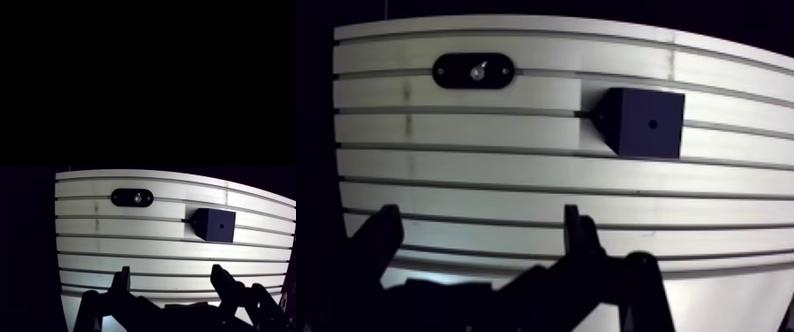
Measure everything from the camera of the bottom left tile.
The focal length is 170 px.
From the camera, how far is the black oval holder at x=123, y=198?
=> 39.6cm
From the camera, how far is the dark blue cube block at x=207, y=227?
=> 35.7cm
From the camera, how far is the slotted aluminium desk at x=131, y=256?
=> 45.0cm
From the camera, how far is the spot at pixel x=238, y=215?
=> 41.6cm
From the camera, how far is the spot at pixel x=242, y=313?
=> 49.1cm
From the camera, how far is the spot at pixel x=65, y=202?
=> 40.8cm
